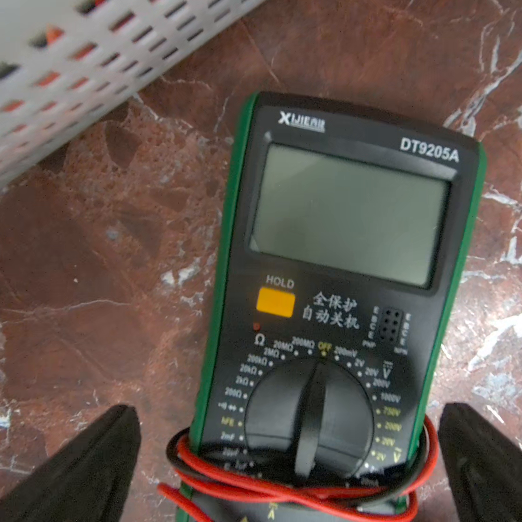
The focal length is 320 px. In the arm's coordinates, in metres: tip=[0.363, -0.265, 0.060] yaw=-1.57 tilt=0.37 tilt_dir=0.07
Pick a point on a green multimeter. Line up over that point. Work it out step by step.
Green multimeter: pixel (354, 189)
Going straight down, the gripper lands at: (289, 397)
Gap right in the image ≈ 0.022 m
Gap up in the image ≈ 0.066 m
Image right, in the arm's axes = (cos(yaw), sin(yaw)) = (cos(-1.57), sin(-1.57)) = (0.001, -1.000)
Image up, in the arm's axes = (-sin(yaw), cos(yaw)) = (1.000, 0.001)
Move = gap right × image right + gap up × image up = 0.022 × (0.001, -1.000) + 0.066 × (1.000, 0.001) = (0.066, -0.022) m
Goal = tip + move = (0.363, -0.265) + (0.066, -0.022) = (0.429, -0.287) m
Distance to move = √(0.066² + (-0.022)²) = 0.070 m
Lined up to begin with (within 0.02 m)? 0.070 ≥ 0.02, so no
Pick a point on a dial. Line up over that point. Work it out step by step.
Dial: pixel (310, 422)
Going straight down, the gripper lands at: (289, 397)
Gap right in the image ≈ 0.007 m
Gap up in the image ≈ -0.006 m
Image right, in the arm's axes = (cos(yaw), sin(yaw)) = (cos(-1.57), sin(-1.57)) = (0.001, -1.000)
Image up, in the arm's axes = (-sin(yaw), cos(yaw)) = (1.000, 0.001)
Move = gap right × image right + gap up × image up = 0.007 × (0.001, -1.000) + (-0.006) × (1.000, 0.001) = (-0.006, -0.007) m
Goal = tip + move = (0.363, -0.265) + (-0.006, -0.007) = (0.357, -0.272) m
Distance to move = √((-0.006)² + (-0.007)²) = 0.009 m
Lined up to begin with (within 0.02 m)? 0.009 < 0.02, so yes
